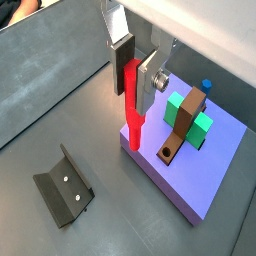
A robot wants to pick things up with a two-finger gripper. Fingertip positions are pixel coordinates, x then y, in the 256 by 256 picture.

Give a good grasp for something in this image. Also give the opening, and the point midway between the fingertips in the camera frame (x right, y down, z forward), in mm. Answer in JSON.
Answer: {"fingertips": [[176, 108], [210, 136]], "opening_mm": 84, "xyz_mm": [148, -10, 340]}

